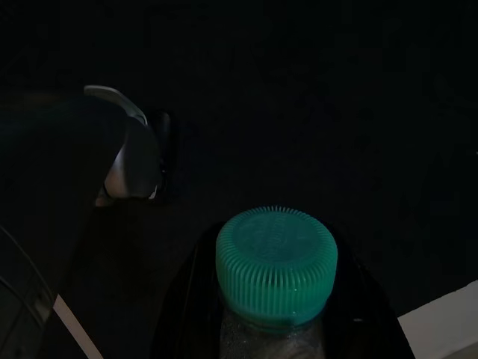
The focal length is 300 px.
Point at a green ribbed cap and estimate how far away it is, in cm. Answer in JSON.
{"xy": [276, 253], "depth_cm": 6.6}
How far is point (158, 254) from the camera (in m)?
0.602
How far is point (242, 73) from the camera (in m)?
0.559
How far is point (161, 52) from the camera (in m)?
0.547
